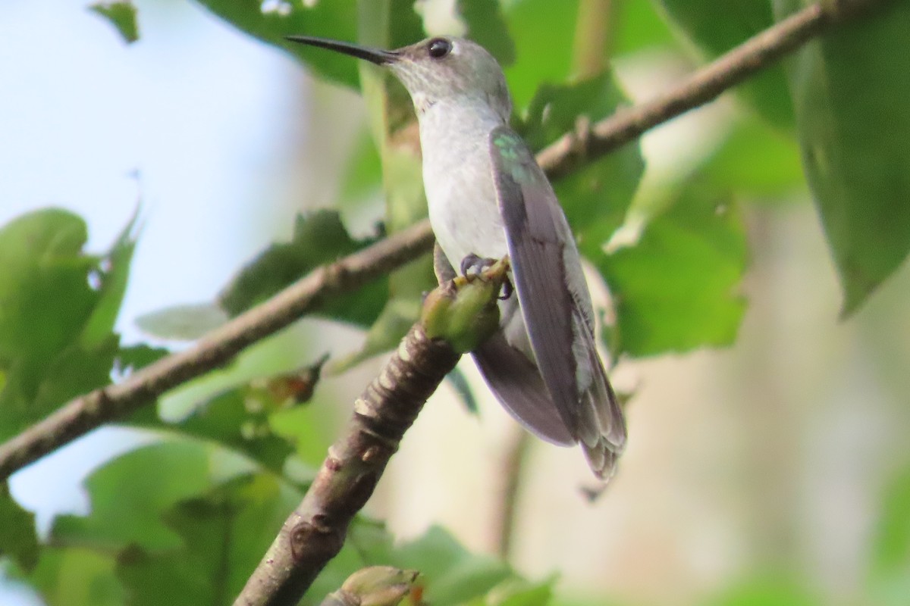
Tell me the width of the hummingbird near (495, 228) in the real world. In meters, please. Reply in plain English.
The width across the hummingbird near (495, 228) works out to 0.026 meters.
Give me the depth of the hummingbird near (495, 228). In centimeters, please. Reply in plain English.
From where the picture was taken, the hummingbird near (495, 228) is about 31.7 centimeters away.
